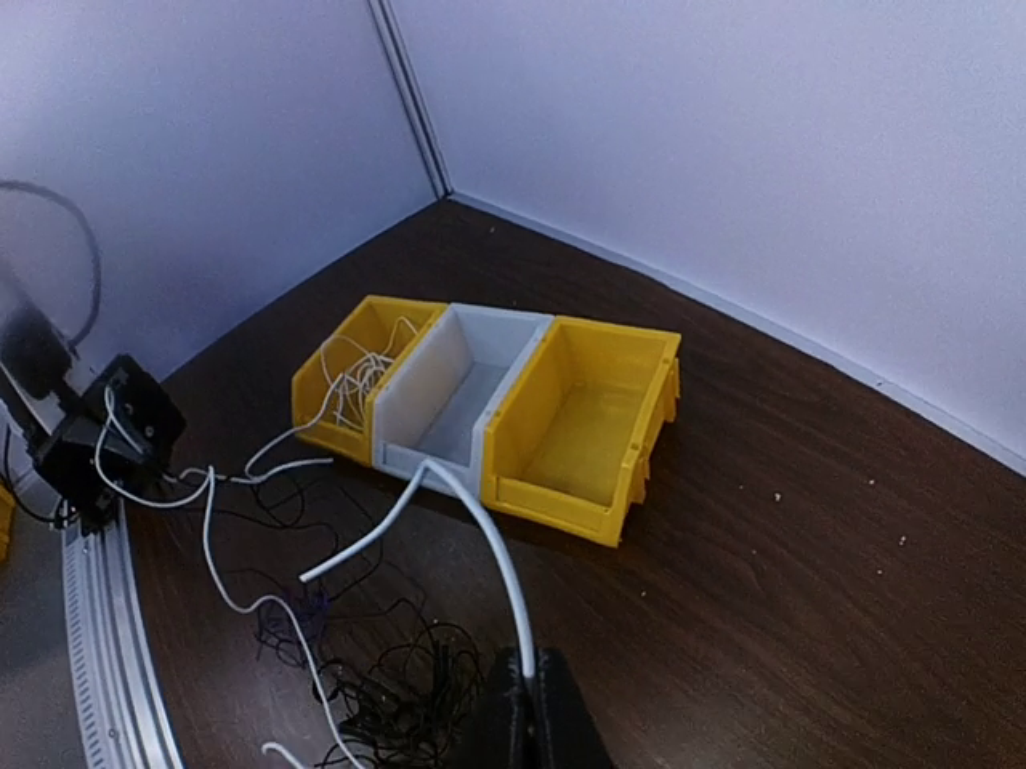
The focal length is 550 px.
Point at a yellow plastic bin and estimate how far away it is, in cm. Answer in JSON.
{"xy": [571, 436], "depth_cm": 49.6}
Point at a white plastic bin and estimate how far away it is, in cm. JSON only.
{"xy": [436, 407], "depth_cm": 55.2}
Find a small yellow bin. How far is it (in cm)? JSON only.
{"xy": [375, 327], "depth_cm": 60.9}
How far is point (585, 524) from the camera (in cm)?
39.5
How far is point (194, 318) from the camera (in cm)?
81.2
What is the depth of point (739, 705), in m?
0.30
